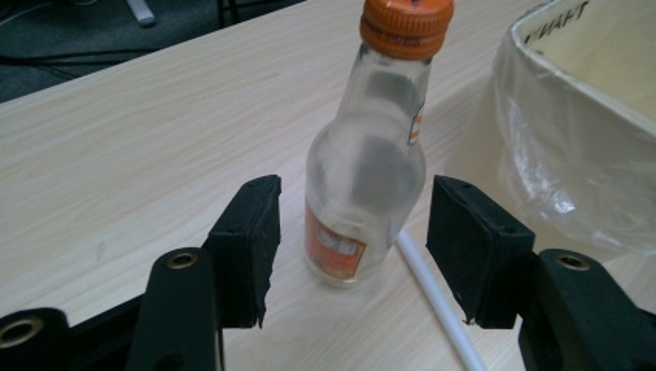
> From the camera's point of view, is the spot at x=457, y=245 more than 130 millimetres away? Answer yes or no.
No
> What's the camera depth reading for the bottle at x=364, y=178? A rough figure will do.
154 millimetres
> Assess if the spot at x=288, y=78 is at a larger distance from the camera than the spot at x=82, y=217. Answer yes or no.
Yes
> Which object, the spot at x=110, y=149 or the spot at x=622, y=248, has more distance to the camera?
The spot at x=110, y=149
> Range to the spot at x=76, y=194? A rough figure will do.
292 millimetres
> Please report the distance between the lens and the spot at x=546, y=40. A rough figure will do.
268 millimetres
